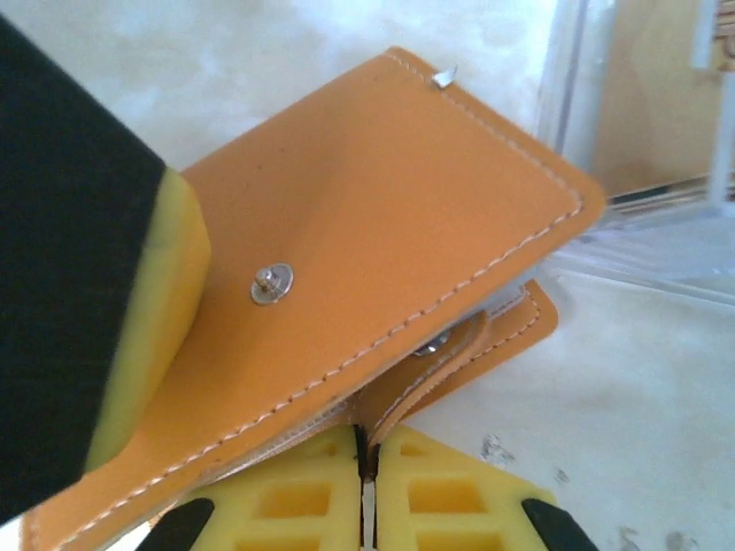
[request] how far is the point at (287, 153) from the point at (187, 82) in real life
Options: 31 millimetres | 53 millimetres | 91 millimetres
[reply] 53 millimetres
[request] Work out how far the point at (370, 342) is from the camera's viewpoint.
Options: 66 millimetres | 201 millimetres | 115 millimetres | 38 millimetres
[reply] 66 millimetres
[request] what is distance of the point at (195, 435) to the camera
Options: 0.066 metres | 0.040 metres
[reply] 0.066 metres
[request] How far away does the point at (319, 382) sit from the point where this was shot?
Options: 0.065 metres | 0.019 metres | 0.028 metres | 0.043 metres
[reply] 0.065 metres
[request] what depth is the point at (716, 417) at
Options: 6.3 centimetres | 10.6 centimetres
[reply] 10.6 centimetres
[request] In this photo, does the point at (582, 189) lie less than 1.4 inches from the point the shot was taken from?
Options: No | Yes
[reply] No
